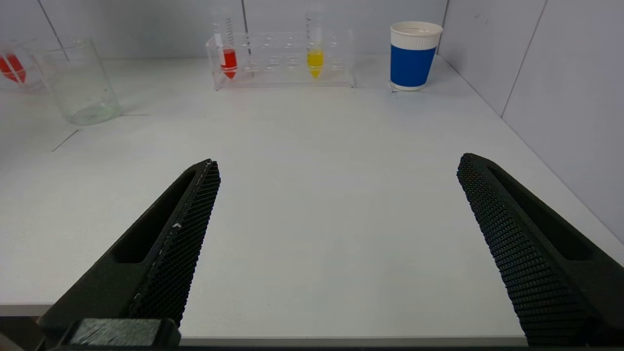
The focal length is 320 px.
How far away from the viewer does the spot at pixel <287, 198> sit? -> 31.0 centimetres
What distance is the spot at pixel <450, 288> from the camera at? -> 22.8 centimetres
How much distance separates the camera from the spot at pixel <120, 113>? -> 46.7 centimetres
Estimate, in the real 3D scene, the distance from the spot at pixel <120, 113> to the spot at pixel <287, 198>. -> 32.6 centimetres
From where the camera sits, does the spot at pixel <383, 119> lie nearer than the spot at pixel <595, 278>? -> no
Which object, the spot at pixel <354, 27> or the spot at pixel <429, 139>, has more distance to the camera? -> the spot at pixel <354, 27>
